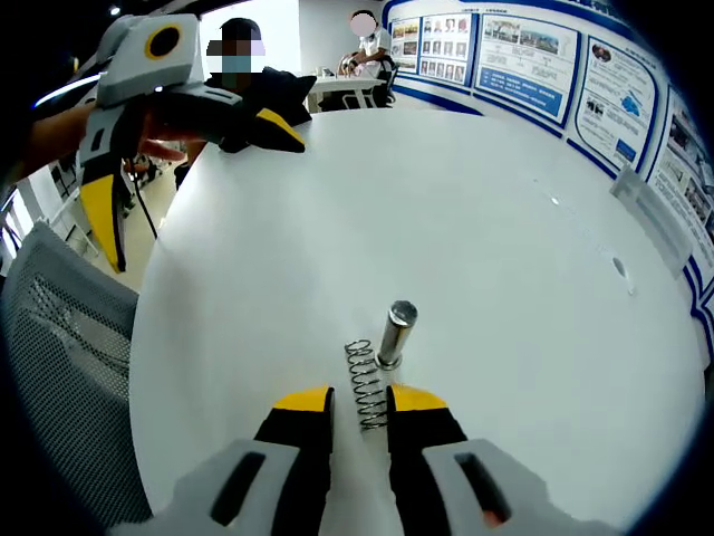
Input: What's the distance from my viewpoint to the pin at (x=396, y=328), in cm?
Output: 9.0
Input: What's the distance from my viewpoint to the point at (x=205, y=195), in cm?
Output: 26.2
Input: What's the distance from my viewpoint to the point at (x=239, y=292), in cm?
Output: 16.5
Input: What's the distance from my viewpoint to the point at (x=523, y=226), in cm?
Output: 22.3
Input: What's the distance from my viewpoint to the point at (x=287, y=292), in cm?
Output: 16.5
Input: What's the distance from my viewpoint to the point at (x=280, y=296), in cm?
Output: 16.3
